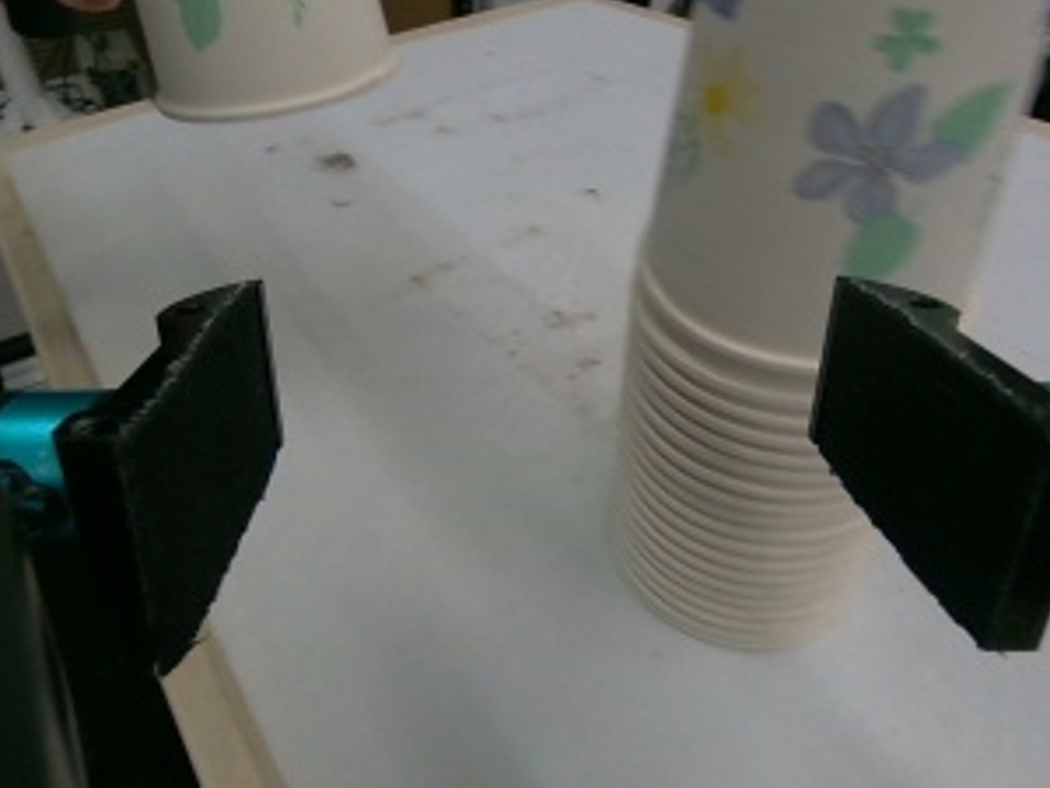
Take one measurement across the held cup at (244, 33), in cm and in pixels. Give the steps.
True size ≈ 6.2 cm
Opposite edges: (145, 33), (386, 33)
Size in pixels = 386 - 145 = 241 px
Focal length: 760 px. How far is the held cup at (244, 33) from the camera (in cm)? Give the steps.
Distance from the camera = focal length · true size / size in pixels = 760 · 6.2 / 241 = 19.6 cm
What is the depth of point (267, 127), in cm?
50.6
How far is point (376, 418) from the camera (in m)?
0.285
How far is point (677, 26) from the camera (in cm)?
63.1
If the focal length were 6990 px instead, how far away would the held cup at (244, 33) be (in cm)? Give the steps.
Distance from the camera = focal length · true size / size in pixels = 6990 · 6.2 / 241 = 179.8 cm
